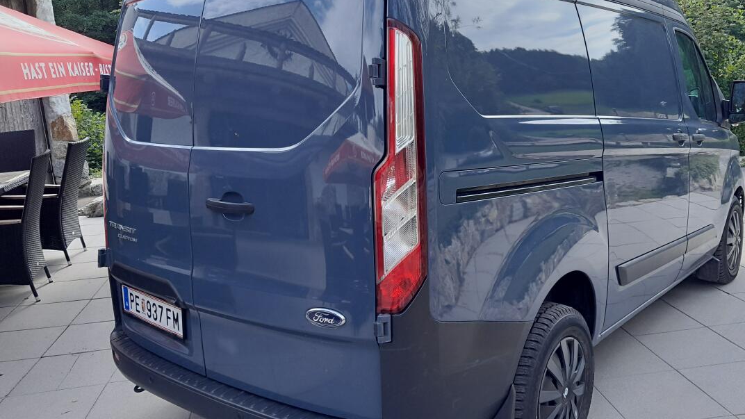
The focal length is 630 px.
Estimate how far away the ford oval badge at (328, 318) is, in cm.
186.0
